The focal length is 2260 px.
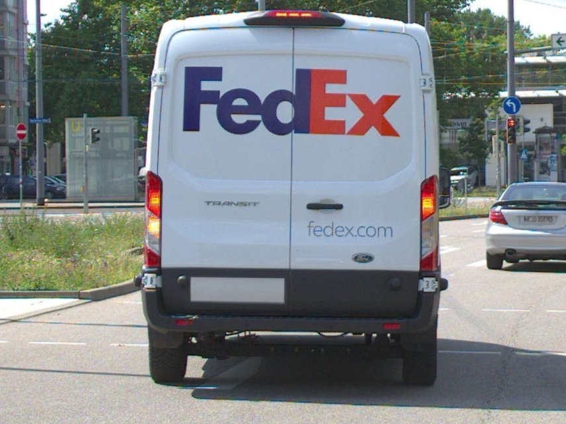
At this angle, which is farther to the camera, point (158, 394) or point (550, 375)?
point (550, 375)

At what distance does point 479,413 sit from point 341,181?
1.70m

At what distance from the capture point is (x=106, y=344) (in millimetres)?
19339

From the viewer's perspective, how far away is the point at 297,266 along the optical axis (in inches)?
564

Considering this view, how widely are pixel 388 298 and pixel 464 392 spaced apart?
1493 mm

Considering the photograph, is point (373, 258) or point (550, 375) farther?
point (550, 375)

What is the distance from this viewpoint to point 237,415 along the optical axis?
13.8m

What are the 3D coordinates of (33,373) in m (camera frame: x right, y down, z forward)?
(-1.83, 1.18, 16.69)

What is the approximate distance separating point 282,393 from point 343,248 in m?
1.43

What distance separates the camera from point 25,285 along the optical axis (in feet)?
86.7

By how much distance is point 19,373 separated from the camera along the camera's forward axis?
16.5 m

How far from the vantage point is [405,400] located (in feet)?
48.7

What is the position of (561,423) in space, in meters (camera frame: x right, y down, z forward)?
(1.69, 1.28, 13.66)

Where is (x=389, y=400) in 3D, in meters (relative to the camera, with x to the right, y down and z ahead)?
(0.70, 1.24, 14.85)

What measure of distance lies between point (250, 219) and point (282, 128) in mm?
615

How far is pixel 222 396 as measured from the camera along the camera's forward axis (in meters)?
15.2

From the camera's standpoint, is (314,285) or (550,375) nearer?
(314,285)

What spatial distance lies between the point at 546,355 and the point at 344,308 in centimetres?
475

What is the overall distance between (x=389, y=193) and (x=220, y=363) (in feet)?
6.25

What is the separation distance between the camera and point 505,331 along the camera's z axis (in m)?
21.5

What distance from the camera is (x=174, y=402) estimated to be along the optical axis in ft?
48.0
